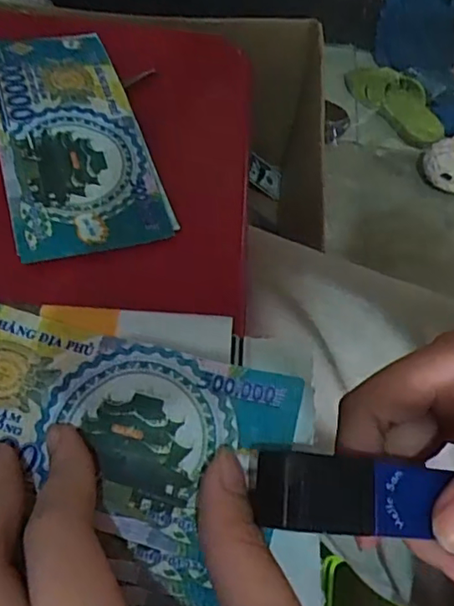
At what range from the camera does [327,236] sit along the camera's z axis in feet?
3.106

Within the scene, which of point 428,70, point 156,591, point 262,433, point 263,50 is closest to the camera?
point 156,591

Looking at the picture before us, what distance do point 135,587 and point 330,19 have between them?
1.185 metres

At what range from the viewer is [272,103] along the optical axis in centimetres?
86.5

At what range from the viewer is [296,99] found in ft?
2.834

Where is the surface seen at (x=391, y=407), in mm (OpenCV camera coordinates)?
(56, 36, 199)

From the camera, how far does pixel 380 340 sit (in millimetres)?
320

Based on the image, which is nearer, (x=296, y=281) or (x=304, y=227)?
(x=296, y=281)

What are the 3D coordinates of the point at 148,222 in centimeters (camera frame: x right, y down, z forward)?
(-3.3, -3.4, 24.3)

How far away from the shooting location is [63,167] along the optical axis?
0.829ft

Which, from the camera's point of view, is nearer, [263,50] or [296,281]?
[296,281]

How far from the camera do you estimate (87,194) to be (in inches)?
9.73

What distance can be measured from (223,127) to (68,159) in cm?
15.4

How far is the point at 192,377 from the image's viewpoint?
0.194 m

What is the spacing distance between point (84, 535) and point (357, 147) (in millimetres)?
1003

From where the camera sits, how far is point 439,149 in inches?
38.66

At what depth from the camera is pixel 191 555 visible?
16.6 centimetres

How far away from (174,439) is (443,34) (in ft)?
3.832

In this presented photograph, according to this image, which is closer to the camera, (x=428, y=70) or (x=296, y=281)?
(x=296, y=281)

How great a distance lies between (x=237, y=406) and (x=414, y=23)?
1138 millimetres

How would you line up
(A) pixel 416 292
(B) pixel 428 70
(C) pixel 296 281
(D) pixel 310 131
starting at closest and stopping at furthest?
1. (C) pixel 296 281
2. (A) pixel 416 292
3. (D) pixel 310 131
4. (B) pixel 428 70

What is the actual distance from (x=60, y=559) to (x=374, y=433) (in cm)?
11.4

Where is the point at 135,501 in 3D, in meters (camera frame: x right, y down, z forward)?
(-0.028, 0.061, 0.176)
